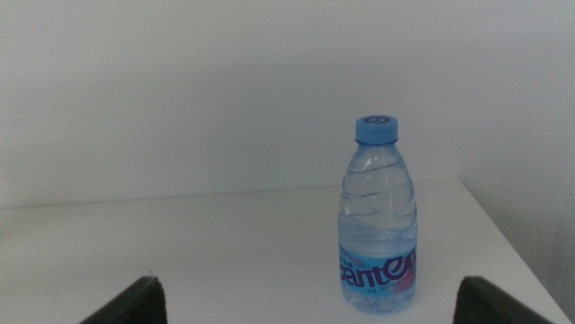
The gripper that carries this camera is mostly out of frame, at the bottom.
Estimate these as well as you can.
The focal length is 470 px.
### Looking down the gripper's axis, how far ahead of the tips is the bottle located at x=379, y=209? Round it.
24 centimeters.

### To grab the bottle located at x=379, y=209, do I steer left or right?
Right.

